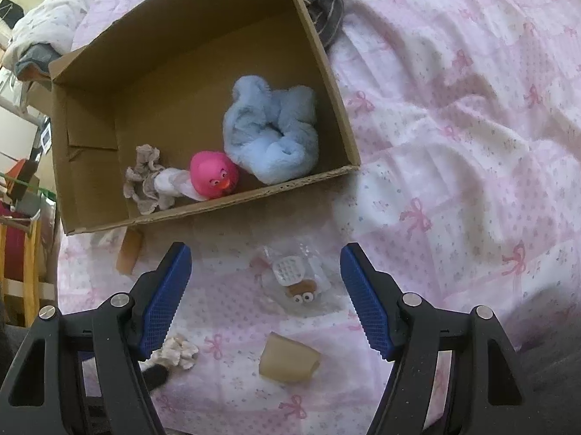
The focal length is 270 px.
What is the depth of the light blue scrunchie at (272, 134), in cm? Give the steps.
Actual size ≈ 7.3 cm
Opposite edges: (222, 132), (315, 126)
Size in pixels = sqrt((315 - 222)^2 + (132 - 126)^2) = 93 px
Distance = focal length * actual size / size in pixels = 270 * 7.3 / 93 = 21.2 cm
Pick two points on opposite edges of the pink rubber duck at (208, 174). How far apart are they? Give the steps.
Actual size ≈ 4.6 cm
Opposite edges: (189, 176), (239, 173)
Size in pixels = sqrt((239 - 189)^2 + (176 - 173)^2) = 50 px
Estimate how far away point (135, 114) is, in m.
0.303
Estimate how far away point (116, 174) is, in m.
0.304
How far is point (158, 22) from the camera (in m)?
0.207
